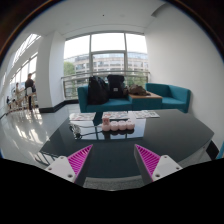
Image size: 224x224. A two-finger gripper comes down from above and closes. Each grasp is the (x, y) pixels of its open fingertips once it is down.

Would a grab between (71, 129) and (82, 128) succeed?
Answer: Yes

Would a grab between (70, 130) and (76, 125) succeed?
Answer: Yes

